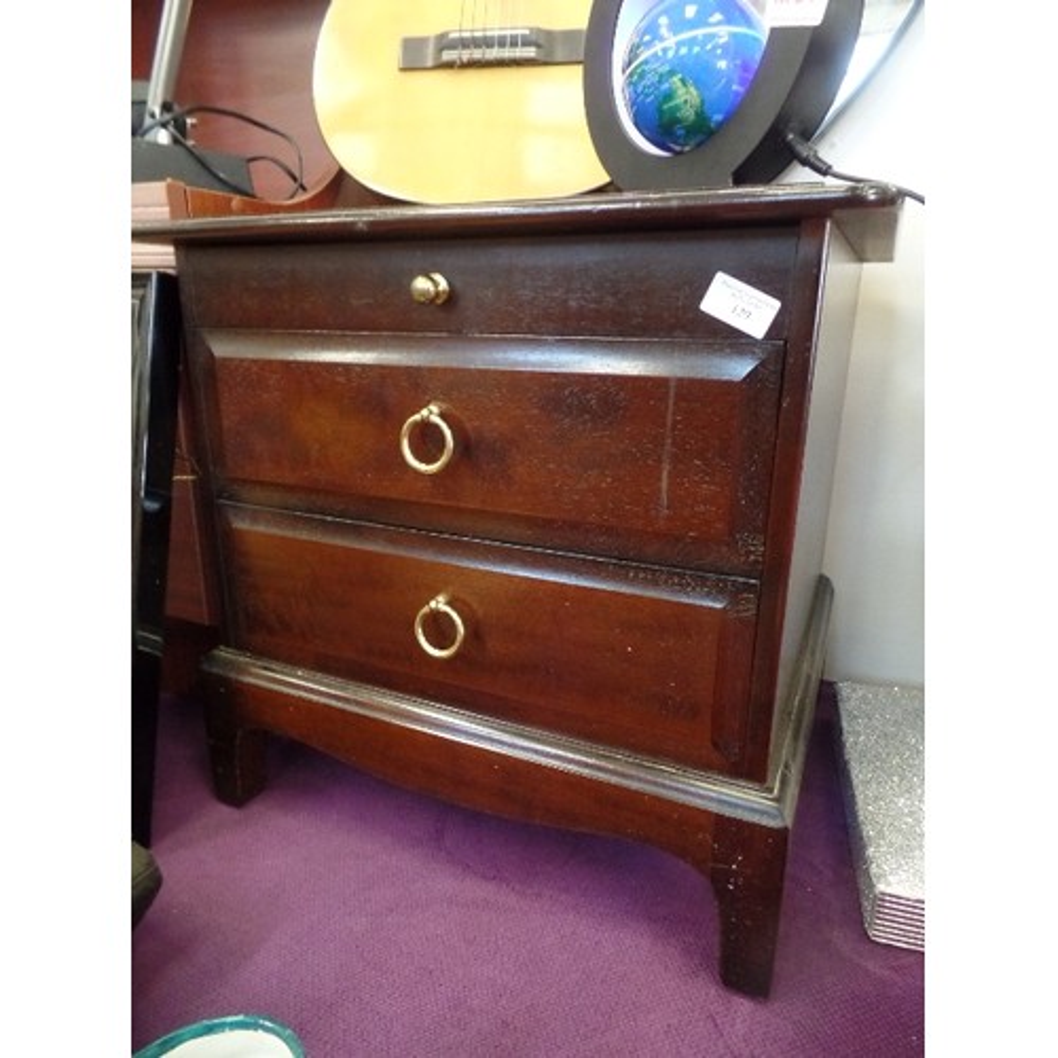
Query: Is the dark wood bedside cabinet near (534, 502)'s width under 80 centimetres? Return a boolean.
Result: true
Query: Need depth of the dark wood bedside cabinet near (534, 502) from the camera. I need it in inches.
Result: about 28.1 inches
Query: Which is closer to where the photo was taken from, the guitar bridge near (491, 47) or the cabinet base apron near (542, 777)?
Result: the cabinet base apron
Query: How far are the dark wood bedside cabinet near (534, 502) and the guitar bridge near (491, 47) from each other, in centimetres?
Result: about 46.8 centimetres
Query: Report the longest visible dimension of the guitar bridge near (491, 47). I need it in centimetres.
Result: about 17.0 centimetres
